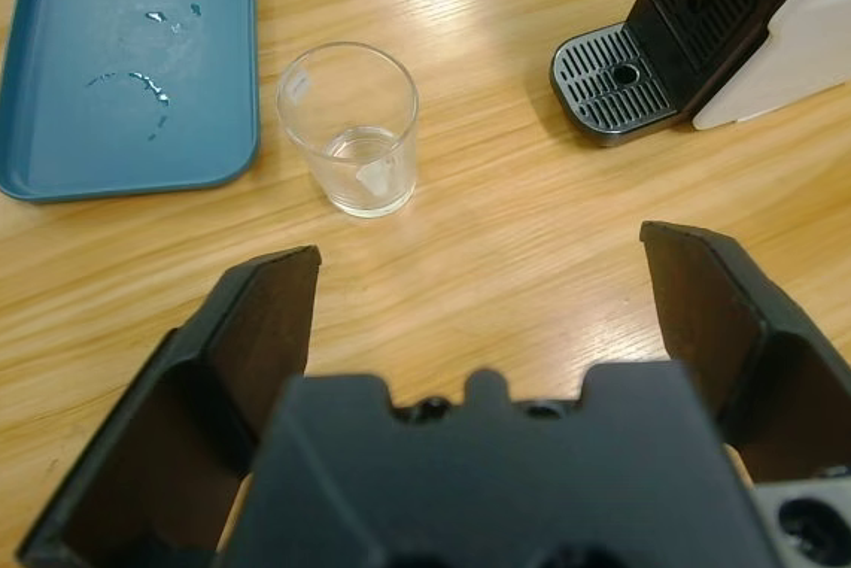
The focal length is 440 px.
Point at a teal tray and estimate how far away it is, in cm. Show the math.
Location: (125, 51)
Edge pixels: (4, 59), (256, 51)
Apparent size = √((256 − 4)² + (59 − 51)²) = 252 px
Real size ≈ 17.1 cm
Distance from the camera = focal length × real size ÷ apparent size = 440 × 17.1 ÷ 252 = 29.9 cm
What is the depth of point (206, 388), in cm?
7.6
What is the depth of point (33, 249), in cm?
27.3
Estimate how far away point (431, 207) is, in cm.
30.9
